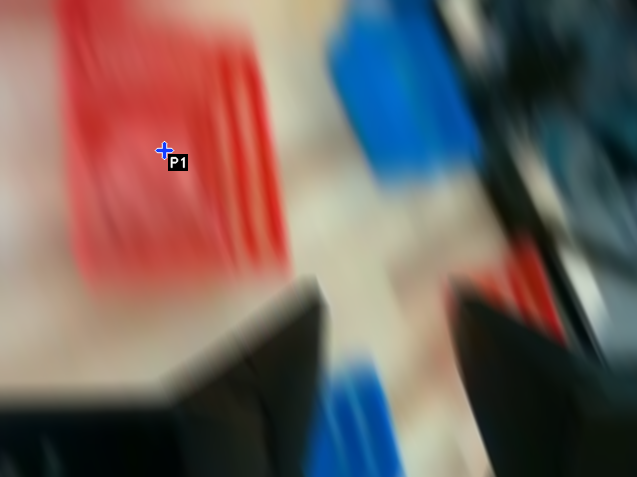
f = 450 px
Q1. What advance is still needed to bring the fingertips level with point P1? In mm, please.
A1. 202 millimeters

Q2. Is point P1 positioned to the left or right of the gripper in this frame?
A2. left

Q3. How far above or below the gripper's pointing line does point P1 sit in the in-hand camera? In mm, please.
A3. up: 5 millimeters

